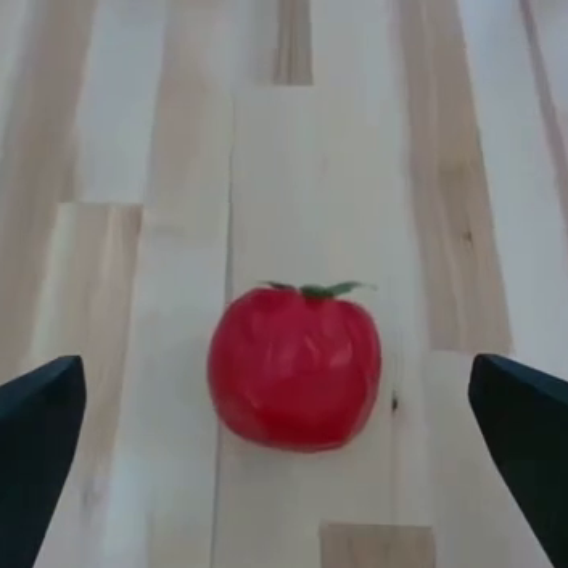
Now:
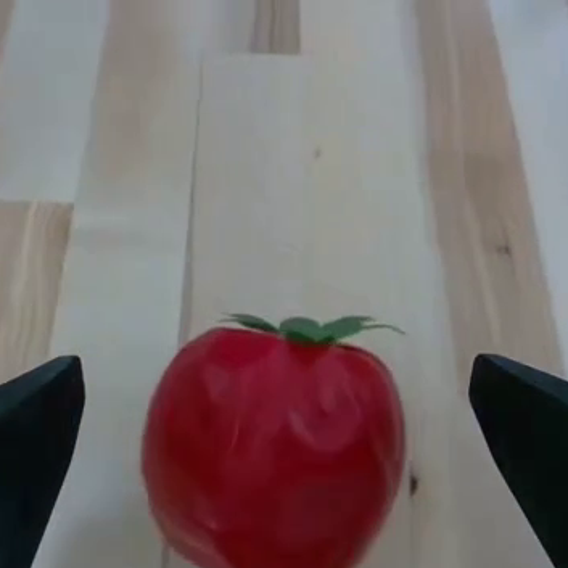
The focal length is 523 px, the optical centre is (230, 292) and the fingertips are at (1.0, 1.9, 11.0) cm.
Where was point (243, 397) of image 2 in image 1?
[275, 330]
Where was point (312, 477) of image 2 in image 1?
[319, 379]
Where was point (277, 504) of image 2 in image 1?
[297, 395]
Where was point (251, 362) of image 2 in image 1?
[278, 310]
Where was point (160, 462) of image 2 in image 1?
[220, 373]
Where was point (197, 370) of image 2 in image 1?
[243, 314]
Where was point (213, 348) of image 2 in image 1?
[253, 300]
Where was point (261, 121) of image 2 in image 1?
[281, 140]
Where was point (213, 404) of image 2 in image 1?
[254, 335]
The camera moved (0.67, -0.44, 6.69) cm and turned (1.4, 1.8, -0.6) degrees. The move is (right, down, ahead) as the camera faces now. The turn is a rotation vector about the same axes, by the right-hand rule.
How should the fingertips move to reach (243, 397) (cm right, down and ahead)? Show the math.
In image 1: (275, 330)
Lens distortion: small
With the camera's turn undone = (275, 330) rotated by (-1.4, -1.8, 0.6) degrees = (258, 343)
Shift in y = 343 - 397 = -54 px
Pixels from centre = 343 - 292 = 51 px
Depth = (focal length × move down - pixels from centre × move ahead) / shift = (523 × (-0.44) - 51 × 6.69) / (-54) = (-230.12 - 341.19) / (-54) = -571.31 / (-54) = 10.6 cm
Right of the camera = (x - centre x) × depth / focal length = (243 - 230) × 10.6 / 523 = 0.3 cm
Down from the camera = (y - centre y) × depth / focal length = (397 - 292) × 10.6 / 523 = 2.1 cm
From the fingertips = (right, down, depth) - fingertips = (0.3, 2.1, 10.6) - (1.0, 1.9, 11.0) = (-0.7, 0.2, -0.4) cm
Would closing now pinch that exact spot? yes
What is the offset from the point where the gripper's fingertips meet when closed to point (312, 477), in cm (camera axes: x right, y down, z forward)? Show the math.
In image 1: (319, 379)
Lens distortion: small
With the camera's turn undone = (319, 379) rotated by (-1.4, -1.8, 0.6) degrees = (302, 393)
Shift in y = 393 - 477 = -84 px
Pixels from centre = 393 - 292 = 101 px
Depth = (focal length × move down - pixels from centre × move ahead) / shift = (523 × (-0.44) - 101 × 6.69) / (-84) = (-230.12 - 675.69) / (-84) = -905.81 / (-84) = 10.8 cm
Right of the camera = (x - centre x) × depth / focal length = (312 - 230) × 10.8 / 523 = 1.7 cm
Down from the camera = (y - centre y) × depth / focal length = (477 - 292) × 10.8 / 523 = 3.8 cm
From the fingertips = (right, down, depth) - fingertips = (1.7, 3.8, 10.8) - (1.0, 1.9, 11.0) = (0.7, 1.9, -0.2) cm
Would closing now pinch that exact spot? maybe
